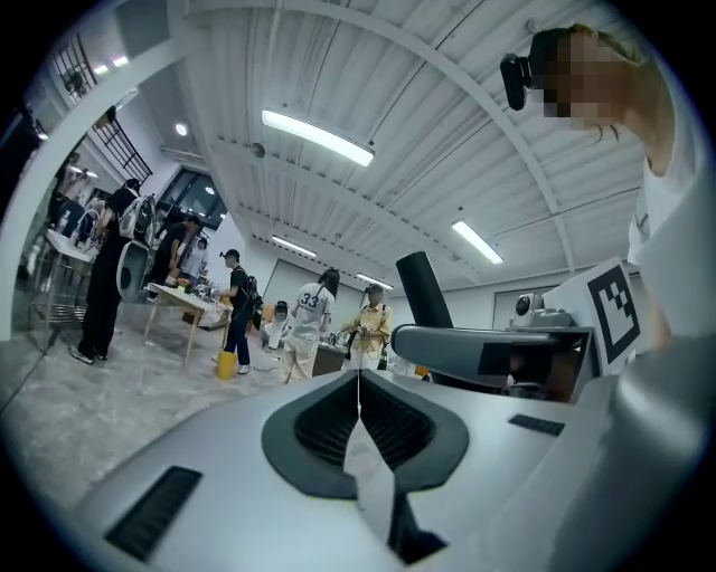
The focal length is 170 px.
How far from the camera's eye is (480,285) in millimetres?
3379

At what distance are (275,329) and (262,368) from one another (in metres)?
1.559

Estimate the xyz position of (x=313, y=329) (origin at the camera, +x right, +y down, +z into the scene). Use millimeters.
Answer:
(-377, 361, 1436)

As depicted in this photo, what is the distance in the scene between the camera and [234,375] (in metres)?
1.717

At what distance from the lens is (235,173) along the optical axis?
2.335m

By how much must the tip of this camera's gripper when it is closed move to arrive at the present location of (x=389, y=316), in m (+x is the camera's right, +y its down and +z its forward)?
(0.364, 0.272, 1.763)

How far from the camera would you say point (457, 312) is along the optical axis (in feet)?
12.767

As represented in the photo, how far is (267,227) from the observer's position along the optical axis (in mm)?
3841

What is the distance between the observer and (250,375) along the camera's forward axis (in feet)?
6.293

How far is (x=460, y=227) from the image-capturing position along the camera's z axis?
1862mm

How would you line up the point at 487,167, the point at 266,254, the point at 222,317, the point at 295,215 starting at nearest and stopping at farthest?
the point at 487,167 → the point at 222,317 → the point at 295,215 → the point at 266,254

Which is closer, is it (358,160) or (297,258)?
(358,160)

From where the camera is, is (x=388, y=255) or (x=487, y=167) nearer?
(x=487, y=167)

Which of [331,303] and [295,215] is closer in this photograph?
[331,303]

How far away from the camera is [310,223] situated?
11.565ft

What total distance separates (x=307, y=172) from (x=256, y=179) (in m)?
1.151

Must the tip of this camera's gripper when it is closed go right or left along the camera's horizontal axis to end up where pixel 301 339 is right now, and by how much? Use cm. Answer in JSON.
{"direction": "left", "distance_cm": 49.4}

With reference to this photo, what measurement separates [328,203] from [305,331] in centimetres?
226.6

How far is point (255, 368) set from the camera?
7.413 feet

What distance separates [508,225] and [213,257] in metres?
6.897

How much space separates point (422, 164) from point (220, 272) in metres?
5.532

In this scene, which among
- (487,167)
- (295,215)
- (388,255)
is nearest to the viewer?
(487,167)

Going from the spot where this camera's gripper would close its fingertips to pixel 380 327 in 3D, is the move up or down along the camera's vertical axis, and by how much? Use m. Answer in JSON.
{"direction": "down", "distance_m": 0.389}

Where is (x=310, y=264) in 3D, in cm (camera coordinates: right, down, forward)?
(-146.7, -75.5, 521.5)

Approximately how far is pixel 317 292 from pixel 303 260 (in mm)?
4016

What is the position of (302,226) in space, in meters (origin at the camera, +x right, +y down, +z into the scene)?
(-1.258, -1.439, 3.699)

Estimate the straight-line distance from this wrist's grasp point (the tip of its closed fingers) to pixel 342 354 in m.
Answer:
1.944
